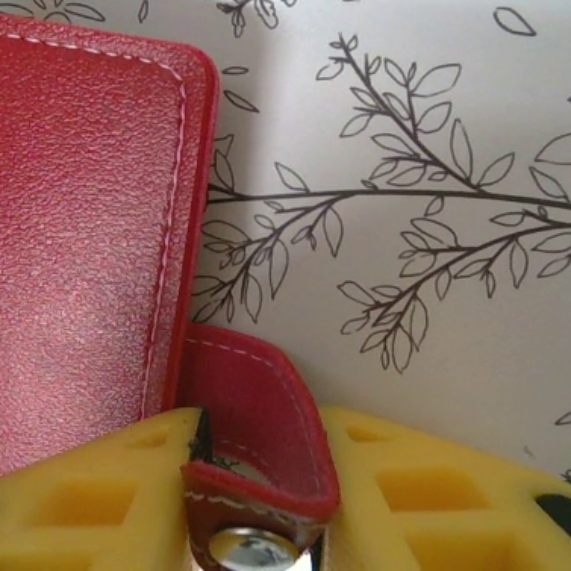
side offset from the fingertips to the red cover @ 18,268 ... left 3.6 cm
the metal snap @ 250,547 fingertip range ... 2.6 cm
Image-frame vertical shift to point the jaws at the red cover @ 18,268 ... up
